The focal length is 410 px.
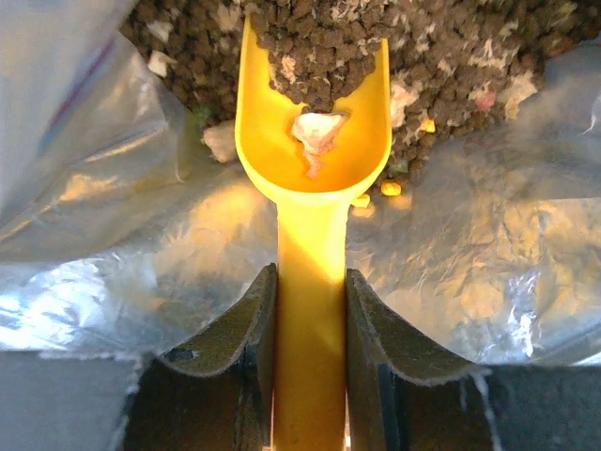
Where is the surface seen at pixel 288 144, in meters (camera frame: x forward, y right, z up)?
(0.163, -0.005, 0.032)

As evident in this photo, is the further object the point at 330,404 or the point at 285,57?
the point at 285,57

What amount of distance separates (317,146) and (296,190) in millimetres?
29

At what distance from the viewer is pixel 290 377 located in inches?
4.51

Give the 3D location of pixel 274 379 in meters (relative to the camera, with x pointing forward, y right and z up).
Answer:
(0.114, -0.007, -0.043)

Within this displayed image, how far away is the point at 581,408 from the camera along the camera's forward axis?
0.031m

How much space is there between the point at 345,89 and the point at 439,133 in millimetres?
56

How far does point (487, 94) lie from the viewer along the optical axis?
0.179 m

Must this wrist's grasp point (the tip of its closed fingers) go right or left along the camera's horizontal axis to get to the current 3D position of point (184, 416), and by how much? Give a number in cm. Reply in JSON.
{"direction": "left", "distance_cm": 1.8}

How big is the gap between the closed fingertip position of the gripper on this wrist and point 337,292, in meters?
0.025

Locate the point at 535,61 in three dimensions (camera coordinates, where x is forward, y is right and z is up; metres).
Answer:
(0.172, 0.103, 0.072)

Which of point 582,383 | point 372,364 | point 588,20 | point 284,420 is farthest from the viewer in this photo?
point 588,20

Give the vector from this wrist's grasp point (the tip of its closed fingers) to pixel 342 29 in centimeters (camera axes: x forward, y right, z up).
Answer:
(1.3, 1.2, 9.7)

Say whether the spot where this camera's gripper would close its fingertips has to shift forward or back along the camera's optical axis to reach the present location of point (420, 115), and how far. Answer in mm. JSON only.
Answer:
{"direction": "forward", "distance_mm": 35}

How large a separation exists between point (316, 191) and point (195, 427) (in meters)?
0.103

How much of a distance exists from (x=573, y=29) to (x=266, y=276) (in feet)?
0.543

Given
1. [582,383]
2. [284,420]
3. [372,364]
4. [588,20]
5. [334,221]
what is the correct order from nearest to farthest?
[582,383], [372,364], [284,420], [334,221], [588,20]

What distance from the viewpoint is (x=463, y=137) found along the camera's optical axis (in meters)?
0.186

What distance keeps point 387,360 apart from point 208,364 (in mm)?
31

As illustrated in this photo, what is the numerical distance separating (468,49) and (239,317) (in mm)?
149

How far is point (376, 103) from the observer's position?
6.32 inches

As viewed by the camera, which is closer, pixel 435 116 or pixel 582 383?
pixel 582 383

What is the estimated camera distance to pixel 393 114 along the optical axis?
0.181 metres

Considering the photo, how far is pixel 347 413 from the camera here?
0.374ft

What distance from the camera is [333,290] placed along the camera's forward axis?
0.124 metres

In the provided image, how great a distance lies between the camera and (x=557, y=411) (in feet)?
0.100
